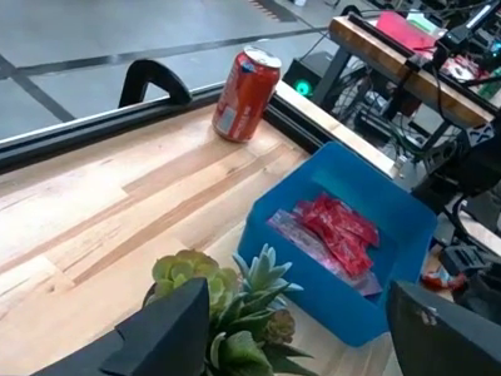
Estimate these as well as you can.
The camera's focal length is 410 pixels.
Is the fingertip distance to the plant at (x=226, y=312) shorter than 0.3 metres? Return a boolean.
true
